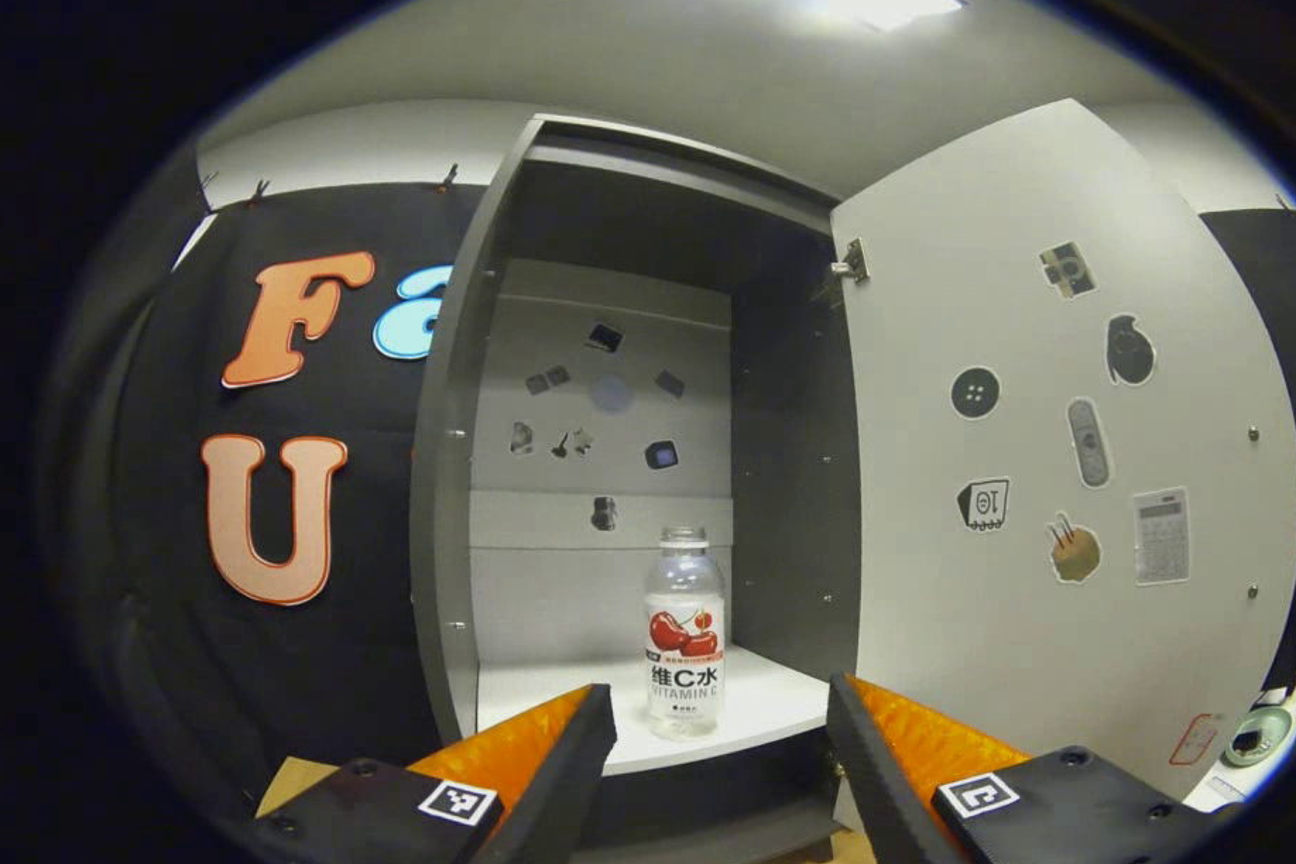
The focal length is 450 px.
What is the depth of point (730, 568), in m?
0.666
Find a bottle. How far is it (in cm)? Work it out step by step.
Pixel: (688, 607)
Edge pixels: (647, 633), (726, 633)
Apparent span = 726 - 647 = 79 px
True span ~ 6.2 cm
Distance = focal length * true span / apparent span = 450 * 6.2 / 79 = 35.3 cm
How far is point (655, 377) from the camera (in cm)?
64.9
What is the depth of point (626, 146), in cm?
33.8
